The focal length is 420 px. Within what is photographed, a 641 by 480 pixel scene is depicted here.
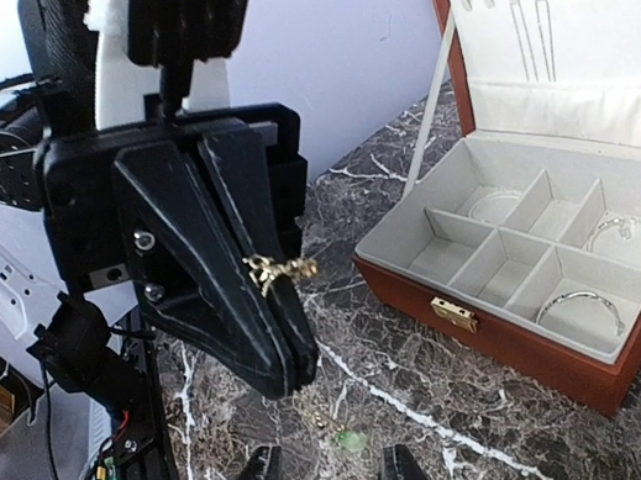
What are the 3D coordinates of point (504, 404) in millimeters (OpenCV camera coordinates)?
(121, 108, 247)

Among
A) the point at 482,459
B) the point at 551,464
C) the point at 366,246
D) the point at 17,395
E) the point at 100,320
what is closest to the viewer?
the point at 551,464

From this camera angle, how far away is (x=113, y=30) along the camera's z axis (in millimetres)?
112

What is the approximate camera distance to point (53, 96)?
0.186 metres

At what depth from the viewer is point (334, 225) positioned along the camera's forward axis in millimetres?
518

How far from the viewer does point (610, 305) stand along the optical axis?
0.795 ft

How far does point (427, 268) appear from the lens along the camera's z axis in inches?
14.87

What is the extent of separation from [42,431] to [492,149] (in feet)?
2.345

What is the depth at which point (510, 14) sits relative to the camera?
30.1 cm

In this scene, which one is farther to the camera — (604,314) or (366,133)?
(366,133)

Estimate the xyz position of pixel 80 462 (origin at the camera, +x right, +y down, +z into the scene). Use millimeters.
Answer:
(-296, 270, 413)

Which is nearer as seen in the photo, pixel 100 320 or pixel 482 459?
pixel 482 459

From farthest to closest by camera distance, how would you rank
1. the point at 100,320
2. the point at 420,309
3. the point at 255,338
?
the point at 100,320
the point at 420,309
the point at 255,338

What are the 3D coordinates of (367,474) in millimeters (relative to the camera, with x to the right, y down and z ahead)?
(32, 161, 259)

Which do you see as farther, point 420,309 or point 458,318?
point 420,309

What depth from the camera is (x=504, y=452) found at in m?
0.222

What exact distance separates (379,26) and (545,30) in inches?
16.95

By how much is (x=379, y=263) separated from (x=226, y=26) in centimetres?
23.7

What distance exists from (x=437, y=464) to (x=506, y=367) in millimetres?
83

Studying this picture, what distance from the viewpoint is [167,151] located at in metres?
0.118

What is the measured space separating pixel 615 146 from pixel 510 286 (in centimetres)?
14.6

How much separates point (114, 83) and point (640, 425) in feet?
1.020

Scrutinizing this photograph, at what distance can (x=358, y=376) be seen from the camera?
1.077 feet
